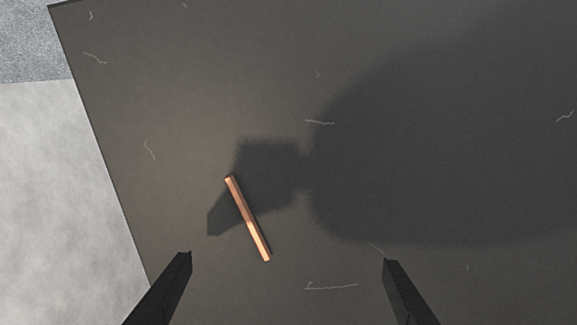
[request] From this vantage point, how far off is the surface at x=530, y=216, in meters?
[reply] 0.166m.
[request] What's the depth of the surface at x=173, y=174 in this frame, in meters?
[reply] 0.162m.
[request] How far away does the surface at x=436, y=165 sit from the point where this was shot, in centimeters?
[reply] 16.0cm.
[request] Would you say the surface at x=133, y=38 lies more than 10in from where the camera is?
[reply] No.
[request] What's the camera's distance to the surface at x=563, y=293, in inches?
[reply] 7.0in.
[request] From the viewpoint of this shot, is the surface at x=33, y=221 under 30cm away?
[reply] No.
